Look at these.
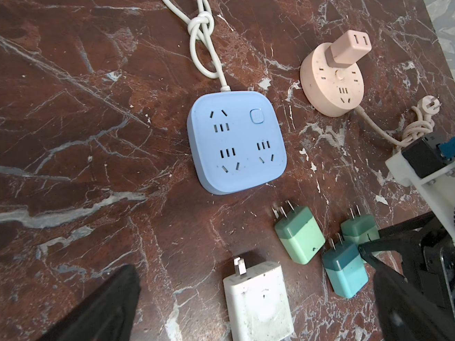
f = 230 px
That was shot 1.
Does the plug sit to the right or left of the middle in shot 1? right
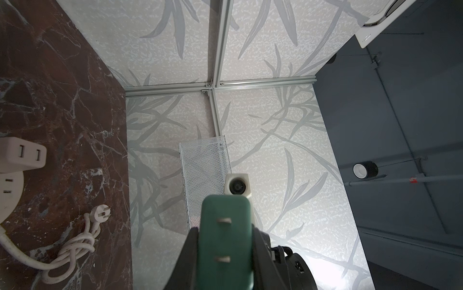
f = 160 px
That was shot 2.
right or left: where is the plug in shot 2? left
